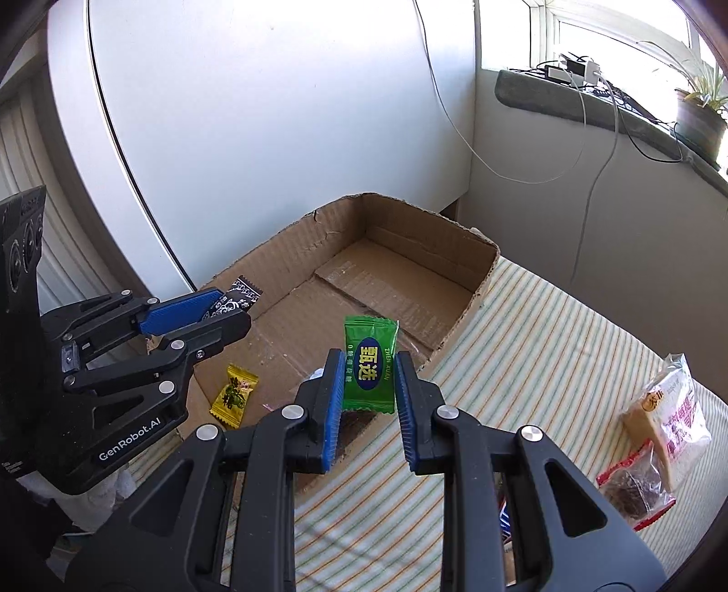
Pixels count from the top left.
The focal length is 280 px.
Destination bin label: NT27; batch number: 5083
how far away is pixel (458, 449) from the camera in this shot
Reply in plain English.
The z-distance from the camera to pixel (458, 449) is 0.061 metres.

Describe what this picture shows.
Black robotic grippers with blue tips hold small wrapped items near an open cardboard box on a striped tablecloth, with more packaged items on the right and a potted plant by the window.

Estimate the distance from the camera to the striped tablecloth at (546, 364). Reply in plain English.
The striped tablecloth at (546, 364) sits 0.198 metres from the camera.

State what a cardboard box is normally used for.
Storing or carrying things.

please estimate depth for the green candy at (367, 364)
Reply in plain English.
Seen from the camera, the green candy at (367, 364) lies at a depth of 0.120 metres.

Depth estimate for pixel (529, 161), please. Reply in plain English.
Pixel (529, 161) lies at roughly 0.473 metres from the camera.

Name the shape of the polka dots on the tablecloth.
It has stripes, not polka dots.

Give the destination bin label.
The destination bin label is NT27.

